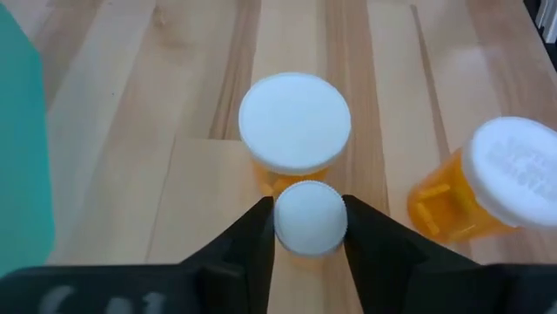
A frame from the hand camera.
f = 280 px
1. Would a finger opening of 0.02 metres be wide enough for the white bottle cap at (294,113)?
nope
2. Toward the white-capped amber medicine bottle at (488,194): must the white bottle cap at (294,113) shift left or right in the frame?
right
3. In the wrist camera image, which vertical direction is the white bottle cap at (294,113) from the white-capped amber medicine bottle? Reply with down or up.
up
